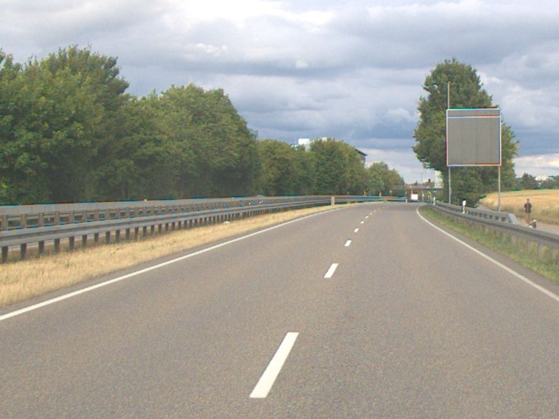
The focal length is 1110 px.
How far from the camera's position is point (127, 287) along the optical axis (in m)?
17.4

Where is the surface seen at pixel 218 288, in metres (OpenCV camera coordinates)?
(-0.93, 1.17, 17.54)

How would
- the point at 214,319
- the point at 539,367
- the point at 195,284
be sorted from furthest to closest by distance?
the point at 195,284
the point at 214,319
the point at 539,367

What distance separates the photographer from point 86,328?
12.5m

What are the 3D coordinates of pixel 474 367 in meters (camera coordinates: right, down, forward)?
(1.69, 1.31, 9.58)

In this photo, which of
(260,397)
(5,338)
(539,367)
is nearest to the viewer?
(260,397)

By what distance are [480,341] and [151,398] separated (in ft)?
13.7

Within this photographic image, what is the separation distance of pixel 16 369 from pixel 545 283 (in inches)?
424

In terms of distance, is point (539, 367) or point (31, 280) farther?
point (31, 280)

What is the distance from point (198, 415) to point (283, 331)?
15.3ft

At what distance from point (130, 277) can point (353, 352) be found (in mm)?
9357

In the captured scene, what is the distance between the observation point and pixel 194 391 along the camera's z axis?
335 inches

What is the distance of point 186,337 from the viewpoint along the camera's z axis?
11.6 meters

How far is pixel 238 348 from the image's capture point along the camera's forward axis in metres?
10.9

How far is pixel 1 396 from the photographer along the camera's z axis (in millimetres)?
8311

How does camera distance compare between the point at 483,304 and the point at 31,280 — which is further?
the point at 31,280

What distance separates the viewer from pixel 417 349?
1068cm

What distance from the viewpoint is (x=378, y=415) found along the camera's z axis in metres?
7.55

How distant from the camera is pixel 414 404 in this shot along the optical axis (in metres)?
7.92

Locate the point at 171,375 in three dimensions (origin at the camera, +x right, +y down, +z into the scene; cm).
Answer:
(-88, 130, 938)

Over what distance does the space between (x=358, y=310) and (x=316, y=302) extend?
3.62 feet

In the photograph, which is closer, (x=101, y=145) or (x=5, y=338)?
(x=5, y=338)

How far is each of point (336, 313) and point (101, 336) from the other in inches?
128
